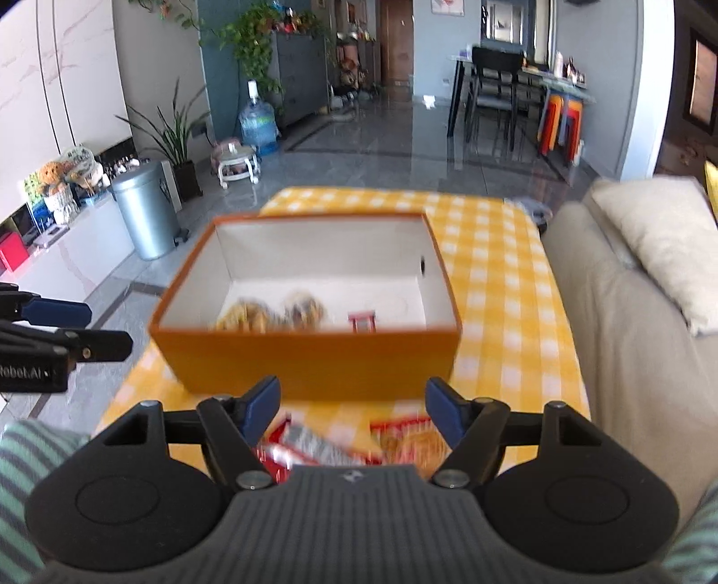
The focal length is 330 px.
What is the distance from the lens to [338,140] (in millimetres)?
2475

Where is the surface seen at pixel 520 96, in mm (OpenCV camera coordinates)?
(1618, -2011, 2527)

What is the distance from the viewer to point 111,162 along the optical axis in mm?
1291

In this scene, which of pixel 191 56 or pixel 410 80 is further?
pixel 410 80

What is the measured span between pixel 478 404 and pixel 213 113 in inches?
103.37

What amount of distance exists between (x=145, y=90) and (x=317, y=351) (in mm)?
2024

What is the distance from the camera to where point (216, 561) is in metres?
0.034

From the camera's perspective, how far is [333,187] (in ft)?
5.765

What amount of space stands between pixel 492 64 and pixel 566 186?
1.134 meters

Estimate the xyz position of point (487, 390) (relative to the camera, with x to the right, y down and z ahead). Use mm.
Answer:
(148, 98, 348)

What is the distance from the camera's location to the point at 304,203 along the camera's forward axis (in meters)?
0.699

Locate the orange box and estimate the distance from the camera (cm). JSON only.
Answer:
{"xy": [314, 360], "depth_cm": 29.5}

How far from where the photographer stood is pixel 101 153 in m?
1.222

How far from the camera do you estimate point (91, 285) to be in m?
1.151

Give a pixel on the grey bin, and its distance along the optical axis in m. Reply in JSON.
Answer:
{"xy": [146, 211], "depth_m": 1.176}

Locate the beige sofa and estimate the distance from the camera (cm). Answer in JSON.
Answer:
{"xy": [628, 337], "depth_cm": 43.1}

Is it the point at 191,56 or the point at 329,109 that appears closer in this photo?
the point at 191,56

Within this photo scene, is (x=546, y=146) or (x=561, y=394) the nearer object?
(x=561, y=394)

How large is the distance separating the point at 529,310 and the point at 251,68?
2.662 metres

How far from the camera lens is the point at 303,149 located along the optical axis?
232.5 cm
